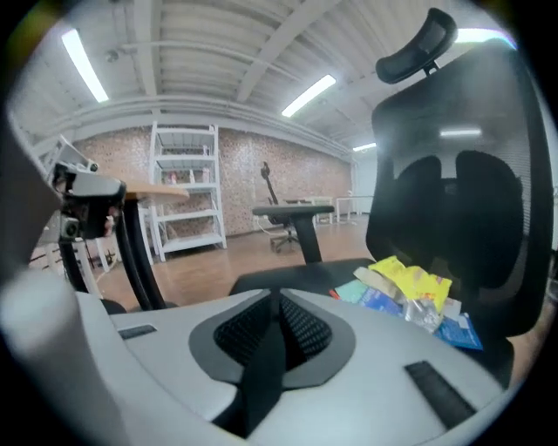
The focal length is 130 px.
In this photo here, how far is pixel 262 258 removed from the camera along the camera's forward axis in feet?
4.977

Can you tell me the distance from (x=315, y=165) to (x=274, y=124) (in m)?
1.734

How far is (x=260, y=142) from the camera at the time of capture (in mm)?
2709

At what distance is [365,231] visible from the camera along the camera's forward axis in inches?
89.84

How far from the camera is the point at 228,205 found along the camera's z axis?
2467mm

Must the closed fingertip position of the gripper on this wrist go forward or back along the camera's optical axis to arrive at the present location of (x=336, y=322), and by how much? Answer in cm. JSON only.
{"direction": "back", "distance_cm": 4.2}

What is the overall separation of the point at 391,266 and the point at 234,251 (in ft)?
5.941

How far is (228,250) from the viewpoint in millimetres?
1827

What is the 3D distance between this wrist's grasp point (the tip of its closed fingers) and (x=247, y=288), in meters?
0.198

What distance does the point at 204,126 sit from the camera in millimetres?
2055

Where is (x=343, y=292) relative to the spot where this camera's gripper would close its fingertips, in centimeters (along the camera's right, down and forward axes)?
(13.5, 8.6, 11.7)

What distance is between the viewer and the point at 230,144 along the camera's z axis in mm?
2366

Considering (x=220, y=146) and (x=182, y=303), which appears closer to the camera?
(x=182, y=303)

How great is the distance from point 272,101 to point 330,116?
1525mm

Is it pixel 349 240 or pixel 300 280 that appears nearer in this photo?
pixel 300 280

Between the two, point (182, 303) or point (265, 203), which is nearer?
point (182, 303)

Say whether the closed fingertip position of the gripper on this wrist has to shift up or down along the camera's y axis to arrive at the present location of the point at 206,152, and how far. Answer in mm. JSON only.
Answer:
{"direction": "up", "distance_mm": 1100}

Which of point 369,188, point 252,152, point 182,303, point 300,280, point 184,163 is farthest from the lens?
point 369,188

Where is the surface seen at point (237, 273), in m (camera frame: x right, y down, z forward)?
(-0.382, 0.501, 1.172)

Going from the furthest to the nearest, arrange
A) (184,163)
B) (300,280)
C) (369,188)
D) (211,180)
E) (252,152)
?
(369,188)
(252,152)
(211,180)
(184,163)
(300,280)

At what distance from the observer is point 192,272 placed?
3.888 ft

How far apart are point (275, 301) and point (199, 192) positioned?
2466 mm

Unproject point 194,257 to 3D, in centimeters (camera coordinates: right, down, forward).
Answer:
(-112.3, 48.9, 157.8)

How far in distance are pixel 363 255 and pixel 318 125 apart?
3602 millimetres

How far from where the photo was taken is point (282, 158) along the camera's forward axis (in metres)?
3.053

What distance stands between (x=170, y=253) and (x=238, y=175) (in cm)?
187.9

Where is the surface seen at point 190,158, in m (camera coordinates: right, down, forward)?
(-1.233, -0.897, 1.554)
